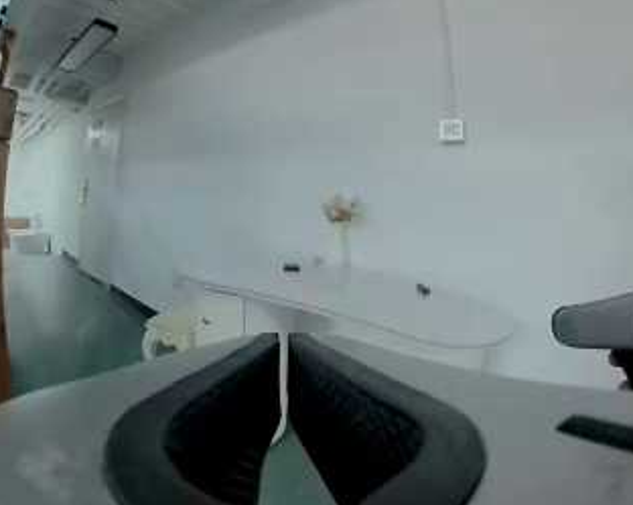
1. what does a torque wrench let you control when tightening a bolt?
how much turning force is applied
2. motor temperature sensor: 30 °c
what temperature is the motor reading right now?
the motor is reading 30 °c.
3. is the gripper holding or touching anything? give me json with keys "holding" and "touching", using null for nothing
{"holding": null, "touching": null}
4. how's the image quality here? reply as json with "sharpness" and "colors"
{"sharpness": "soft and a bit blurry", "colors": "pale and washed out, with a cool tint"}
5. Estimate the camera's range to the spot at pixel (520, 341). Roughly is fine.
1050 mm.
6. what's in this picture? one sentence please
a gripper's view of a white table with rounded ends against a plain wall, with a vase of flowers and a couple of small dark objects on it, and a hallway off to the left.
